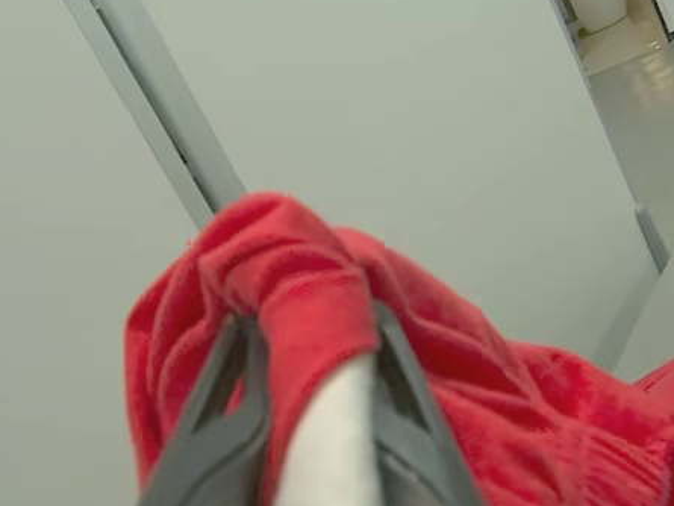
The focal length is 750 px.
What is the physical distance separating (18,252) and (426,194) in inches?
23.68

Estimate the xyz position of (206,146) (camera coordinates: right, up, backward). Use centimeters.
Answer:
(-13.5, 11.3, -77.3)

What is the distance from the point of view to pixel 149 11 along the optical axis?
752 mm

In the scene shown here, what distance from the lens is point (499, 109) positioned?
1251mm

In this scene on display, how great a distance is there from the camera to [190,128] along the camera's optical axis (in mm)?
759

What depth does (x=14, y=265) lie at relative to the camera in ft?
1.940

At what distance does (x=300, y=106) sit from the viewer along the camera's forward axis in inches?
35.31

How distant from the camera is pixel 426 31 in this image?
3.745 feet

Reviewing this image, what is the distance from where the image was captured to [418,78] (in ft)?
3.592

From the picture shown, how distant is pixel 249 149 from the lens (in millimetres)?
817

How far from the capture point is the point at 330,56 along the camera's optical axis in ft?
3.142

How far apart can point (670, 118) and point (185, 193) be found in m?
2.754

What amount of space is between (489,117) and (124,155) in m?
0.704

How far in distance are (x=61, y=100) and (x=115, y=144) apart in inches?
2.50

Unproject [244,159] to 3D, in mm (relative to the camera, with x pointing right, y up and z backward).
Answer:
(-99, 103, -810)

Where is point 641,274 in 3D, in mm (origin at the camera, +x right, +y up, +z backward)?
(617, -45, -1526)
